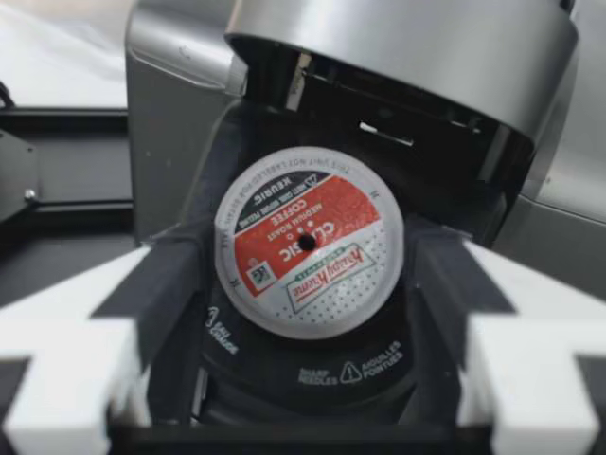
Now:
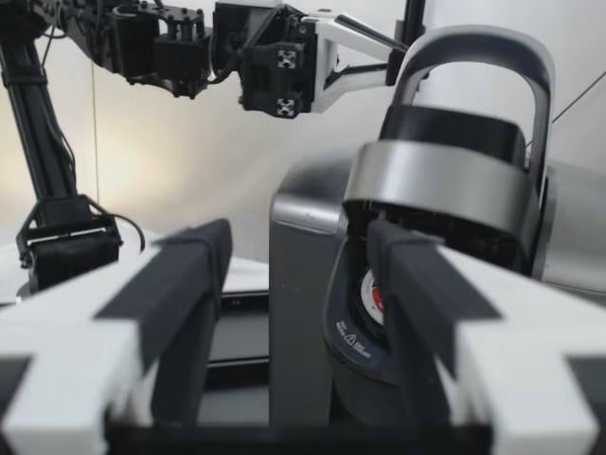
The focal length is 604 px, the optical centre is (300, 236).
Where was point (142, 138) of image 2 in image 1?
out of view
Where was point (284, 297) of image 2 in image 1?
[149, 167]
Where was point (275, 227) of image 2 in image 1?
[133, 67]
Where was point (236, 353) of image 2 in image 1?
[128, 190]
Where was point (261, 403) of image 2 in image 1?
hidden
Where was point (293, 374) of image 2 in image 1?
hidden
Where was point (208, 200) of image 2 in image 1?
out of view
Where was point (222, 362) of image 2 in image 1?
[108, 204]
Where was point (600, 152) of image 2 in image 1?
out of view
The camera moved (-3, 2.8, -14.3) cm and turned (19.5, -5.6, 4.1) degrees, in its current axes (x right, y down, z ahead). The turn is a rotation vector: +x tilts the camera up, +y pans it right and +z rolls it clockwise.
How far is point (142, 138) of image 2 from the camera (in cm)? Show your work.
Same point in image 1: out of view, so can't triangulate
Estimated depth ≈ 97.8 cm
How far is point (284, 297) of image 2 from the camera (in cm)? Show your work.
Same point in image 1: (149, 167)
Lens distortion: small
Without the rotation = (149, 167) rotated by (-19.5, 5.6, -4.1) degrees = (211, 384)
Disparity in y = 384 − 297 = 87 px
Pixels from centre = 384 − 236 = 148 px
Depth = (focal length × move down − pixels from centre × move ahead) ÷ disparity = (604 × 2.8 − 148 × (-14.3)) ÷ 87 = (1691.2 − (-2116.4)) ÷ 87 = 3807.6 ÷ 87 = 43.8 cm
